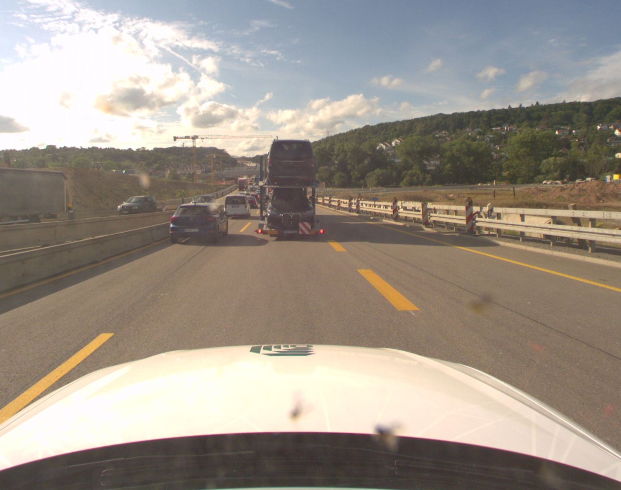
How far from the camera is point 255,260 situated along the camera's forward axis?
9.70 metres

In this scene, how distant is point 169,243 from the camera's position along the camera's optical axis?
13265 mm

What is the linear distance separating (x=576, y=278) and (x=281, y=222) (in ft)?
29.1

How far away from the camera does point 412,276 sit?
769cm

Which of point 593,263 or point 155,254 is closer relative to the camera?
point 593,263

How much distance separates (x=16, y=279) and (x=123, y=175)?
6069 cm

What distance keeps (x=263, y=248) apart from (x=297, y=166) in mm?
4016

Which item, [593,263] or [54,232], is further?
[54,232]

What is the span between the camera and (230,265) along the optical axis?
8934 mm

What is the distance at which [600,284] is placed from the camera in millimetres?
7236

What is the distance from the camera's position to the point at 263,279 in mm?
7486

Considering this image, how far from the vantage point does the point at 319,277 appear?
7.56 m

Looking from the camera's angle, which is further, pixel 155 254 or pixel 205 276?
pixel 155 254

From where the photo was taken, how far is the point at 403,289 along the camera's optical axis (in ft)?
22.0

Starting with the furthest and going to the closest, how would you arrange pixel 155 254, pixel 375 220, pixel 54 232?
pixel 375 220
pixel 54 232
pixel 155 254

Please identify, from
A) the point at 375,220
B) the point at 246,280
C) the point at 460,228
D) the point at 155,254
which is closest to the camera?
the point at 246,280

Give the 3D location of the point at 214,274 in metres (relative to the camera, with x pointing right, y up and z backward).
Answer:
(-2.01, -0.60, -7.92)

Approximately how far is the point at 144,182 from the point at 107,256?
62143 mm

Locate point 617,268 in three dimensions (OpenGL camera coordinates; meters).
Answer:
(6.34, -0.43, -8.77)

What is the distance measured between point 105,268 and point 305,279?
461 centimetres

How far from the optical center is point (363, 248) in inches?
476

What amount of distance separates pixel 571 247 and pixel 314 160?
9.89 m

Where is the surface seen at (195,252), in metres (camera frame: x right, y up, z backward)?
(-3.42, -0.22, -11.12)
